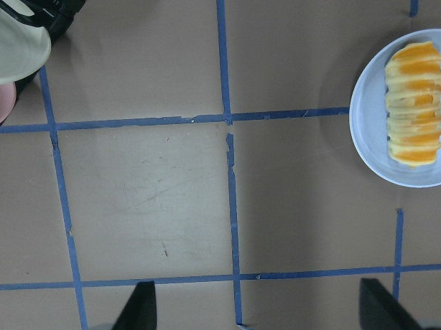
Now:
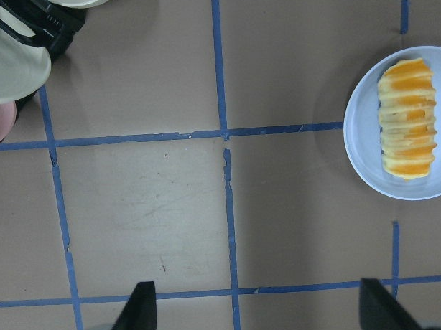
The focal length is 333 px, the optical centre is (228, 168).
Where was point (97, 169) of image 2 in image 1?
[98, 153]
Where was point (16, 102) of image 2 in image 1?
[15, 83]
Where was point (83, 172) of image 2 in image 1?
[85, 156]
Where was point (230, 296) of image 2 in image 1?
[231, 281]
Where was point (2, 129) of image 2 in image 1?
[2, 111]
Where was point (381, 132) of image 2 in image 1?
[388, 117]
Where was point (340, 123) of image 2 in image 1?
[346, 108]
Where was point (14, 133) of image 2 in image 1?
[14, 115]
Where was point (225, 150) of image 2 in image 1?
[228, 135]
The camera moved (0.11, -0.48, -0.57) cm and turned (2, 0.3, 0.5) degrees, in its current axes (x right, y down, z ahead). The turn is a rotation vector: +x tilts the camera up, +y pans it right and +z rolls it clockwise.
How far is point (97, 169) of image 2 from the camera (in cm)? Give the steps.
Same point in image 1: (98, 153)
Lens distortion: small
Corrected for the turn = (98, 153) rotated by (-2, -0.3, -0.5) degrees = (96, 166)
Disparity in y = 166 - 169 = -3 px, too small to triangulate
Depth ≈ 47.0 cm
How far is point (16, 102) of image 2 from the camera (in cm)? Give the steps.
Same point in image 1: (15, 83)
Lens distortion: small
Corrected for the turn = (15, 83) rotated by (-2, -0.3, -0.5) degrees = (14, 97)
Disparity in y = 97 - 102 = -5 px, too small to triangulate
Depth ≈ 42.8 cm
